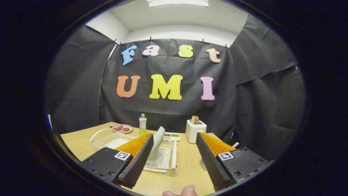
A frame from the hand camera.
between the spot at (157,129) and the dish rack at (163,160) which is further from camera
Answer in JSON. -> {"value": "spot at (157,129)"}
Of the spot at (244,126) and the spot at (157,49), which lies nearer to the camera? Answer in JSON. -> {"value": "spot at (244,126)"}
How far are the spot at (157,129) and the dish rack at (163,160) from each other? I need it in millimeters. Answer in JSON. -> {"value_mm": 574}
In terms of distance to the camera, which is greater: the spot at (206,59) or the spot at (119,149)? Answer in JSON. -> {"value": "spot at (206,59)"}
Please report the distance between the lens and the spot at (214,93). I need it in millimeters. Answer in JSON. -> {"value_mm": 926}
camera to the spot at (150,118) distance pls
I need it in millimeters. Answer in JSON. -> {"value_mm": 882}
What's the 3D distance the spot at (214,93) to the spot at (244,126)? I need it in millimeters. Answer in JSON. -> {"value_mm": 573}
